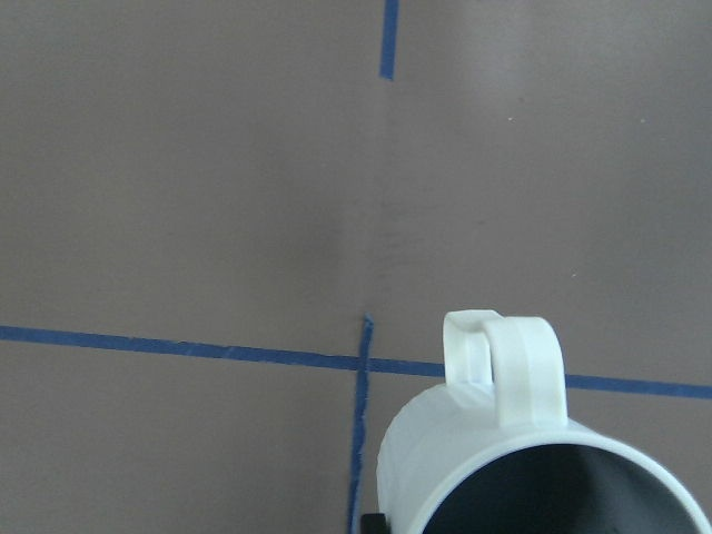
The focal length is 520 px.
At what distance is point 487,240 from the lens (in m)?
0.373

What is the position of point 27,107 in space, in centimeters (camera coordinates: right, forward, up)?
(-23.1, 36.2, 11.4)

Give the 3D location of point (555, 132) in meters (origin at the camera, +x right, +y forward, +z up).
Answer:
(0.143, 0.371, 0.098)

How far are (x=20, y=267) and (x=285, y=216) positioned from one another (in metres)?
0.191

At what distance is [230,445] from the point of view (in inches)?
14.70

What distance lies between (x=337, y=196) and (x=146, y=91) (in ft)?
0.501

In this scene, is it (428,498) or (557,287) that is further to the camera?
(557,287)

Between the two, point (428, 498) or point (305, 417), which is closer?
point (428, 498)

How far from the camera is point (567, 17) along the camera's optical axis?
0.368m

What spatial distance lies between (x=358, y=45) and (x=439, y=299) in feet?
0.624

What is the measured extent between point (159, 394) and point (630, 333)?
1.128 ft

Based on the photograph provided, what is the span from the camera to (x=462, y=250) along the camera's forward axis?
37.3cm

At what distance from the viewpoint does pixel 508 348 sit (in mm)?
147

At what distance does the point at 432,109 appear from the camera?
369mm

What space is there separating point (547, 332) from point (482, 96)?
0.866 feet

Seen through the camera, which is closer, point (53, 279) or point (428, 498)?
point (428, 498)

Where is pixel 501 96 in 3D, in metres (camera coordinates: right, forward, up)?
(0.103, 0.369, 0.124)

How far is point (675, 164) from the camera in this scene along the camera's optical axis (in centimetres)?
37.4

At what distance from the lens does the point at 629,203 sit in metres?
0.374

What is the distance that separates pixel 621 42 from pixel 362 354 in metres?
0.291

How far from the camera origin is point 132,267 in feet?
1.206
